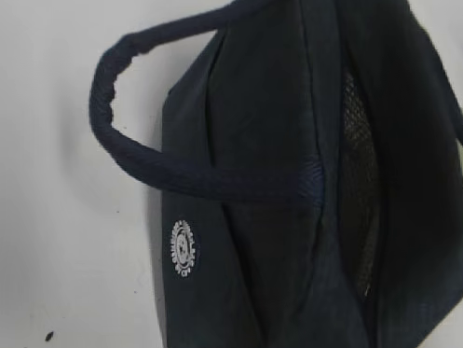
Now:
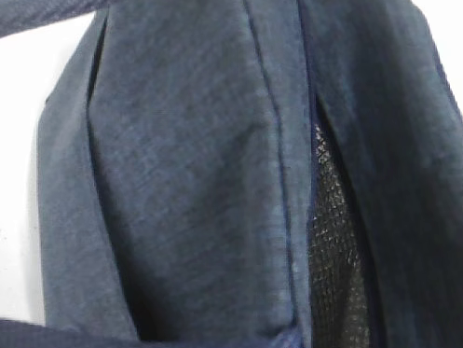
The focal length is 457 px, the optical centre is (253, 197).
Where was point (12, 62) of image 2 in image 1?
[128, 20]
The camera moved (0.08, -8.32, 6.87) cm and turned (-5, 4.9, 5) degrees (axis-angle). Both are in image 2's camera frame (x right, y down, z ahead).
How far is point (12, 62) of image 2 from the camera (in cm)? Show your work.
In image 1: (128, 20)
Lens distortion: small
Corrected for the turn = (128, 20) rotated by (5, -4.9, -5) degrees = (61, -19)
Disparity in y = -19 - 62 = -81 px
Pixels from centre = -19 - 197 = -216 px
Depth = (focal length * move down - pixels from centre * move ahead) / disparity = (457 * (-8.32) - (-216) * 6.87) / (-81) = (-3802.24 - (-1483.92)) / (-81) = -2318.32 / (-81) = 28.6 cm
